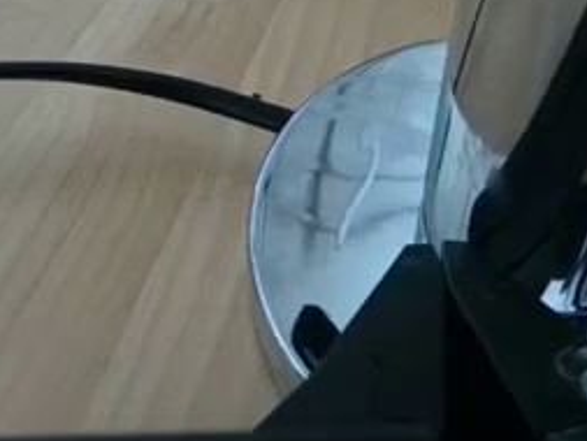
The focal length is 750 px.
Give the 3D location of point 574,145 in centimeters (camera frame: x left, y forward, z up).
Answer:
(-3.0, 7.7, 0.8)

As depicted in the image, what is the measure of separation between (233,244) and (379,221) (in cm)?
3.1

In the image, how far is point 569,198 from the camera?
0.083 m

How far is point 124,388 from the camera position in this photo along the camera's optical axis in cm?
12.9

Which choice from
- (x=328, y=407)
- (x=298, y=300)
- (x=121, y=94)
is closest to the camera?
(x=328, y=407)

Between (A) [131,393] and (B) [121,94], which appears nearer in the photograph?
(A) [131,393]

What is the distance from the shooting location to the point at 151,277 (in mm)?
142

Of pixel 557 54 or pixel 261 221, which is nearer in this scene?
pixel 557 54

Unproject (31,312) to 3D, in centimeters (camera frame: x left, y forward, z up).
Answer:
(4.5, 13.8, -1.6)

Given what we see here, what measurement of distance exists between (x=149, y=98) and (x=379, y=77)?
5.3 centimetres

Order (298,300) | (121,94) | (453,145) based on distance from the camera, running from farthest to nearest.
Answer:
(121,94) > (298,300) > (453,145)

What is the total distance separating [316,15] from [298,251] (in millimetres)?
84

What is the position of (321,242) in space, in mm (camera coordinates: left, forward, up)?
(-5, 129, -4)

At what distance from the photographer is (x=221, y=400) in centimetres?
12.6

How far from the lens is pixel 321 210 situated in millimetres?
133

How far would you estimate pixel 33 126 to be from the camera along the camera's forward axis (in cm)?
16.7

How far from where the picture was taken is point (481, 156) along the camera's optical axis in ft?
0.287

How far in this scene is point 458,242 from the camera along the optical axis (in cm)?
10.1

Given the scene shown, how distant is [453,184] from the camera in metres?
0.097

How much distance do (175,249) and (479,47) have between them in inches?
3.24

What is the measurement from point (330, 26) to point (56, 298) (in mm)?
92

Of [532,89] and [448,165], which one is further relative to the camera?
[448,165]
